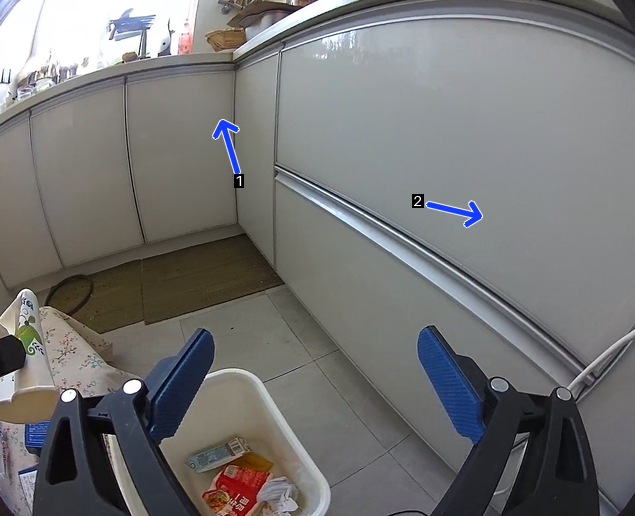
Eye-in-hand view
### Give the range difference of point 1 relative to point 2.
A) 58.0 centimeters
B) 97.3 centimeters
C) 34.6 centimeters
A

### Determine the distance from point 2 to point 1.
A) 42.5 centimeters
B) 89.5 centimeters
B

